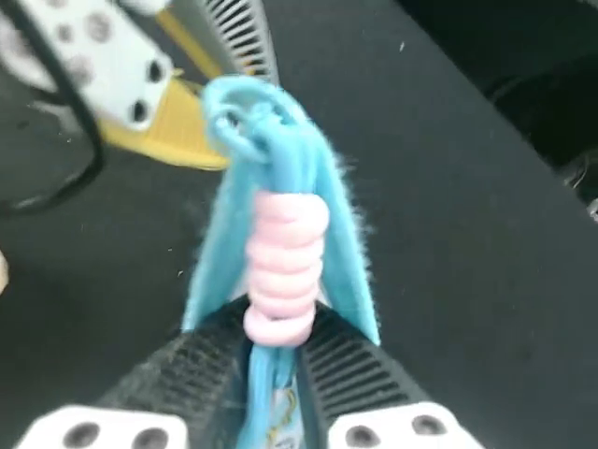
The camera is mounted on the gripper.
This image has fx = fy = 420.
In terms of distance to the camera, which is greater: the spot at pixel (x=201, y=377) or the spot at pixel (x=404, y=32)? the spot at pixel (x=404, y=32)
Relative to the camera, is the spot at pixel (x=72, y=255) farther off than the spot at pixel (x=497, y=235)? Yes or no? no
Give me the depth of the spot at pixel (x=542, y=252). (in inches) roughly 15.3 inches
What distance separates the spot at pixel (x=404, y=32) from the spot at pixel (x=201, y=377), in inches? roughly 18.6 inches
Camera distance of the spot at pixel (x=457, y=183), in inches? roughly 15.5 inches
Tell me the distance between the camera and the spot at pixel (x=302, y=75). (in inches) roughly 15.6 inches
